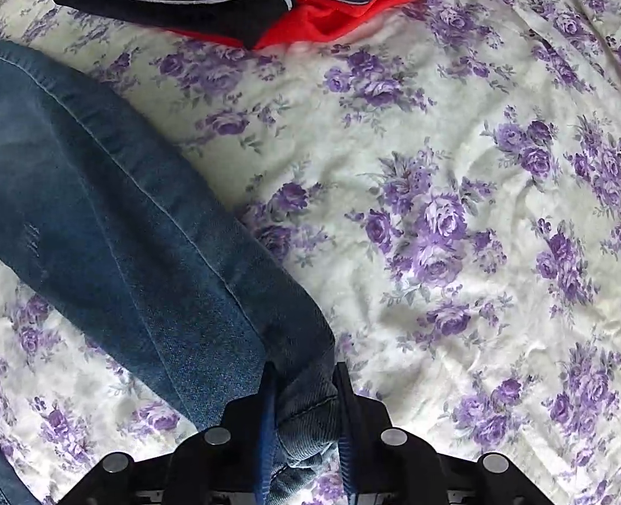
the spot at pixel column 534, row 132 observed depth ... 174 millimetres.
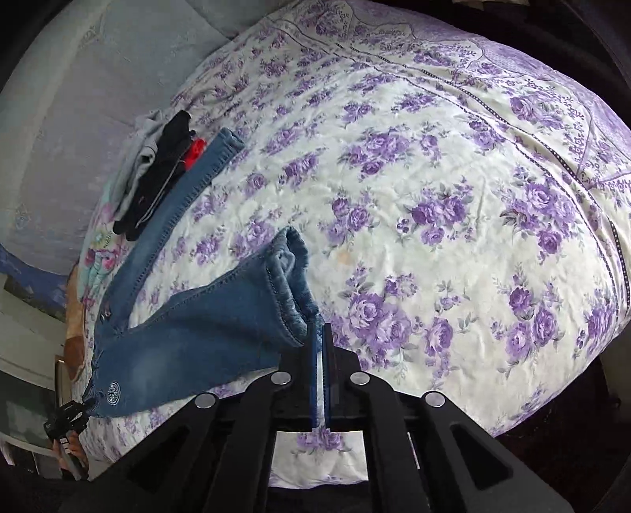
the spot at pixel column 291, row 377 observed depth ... 78 millimetres.
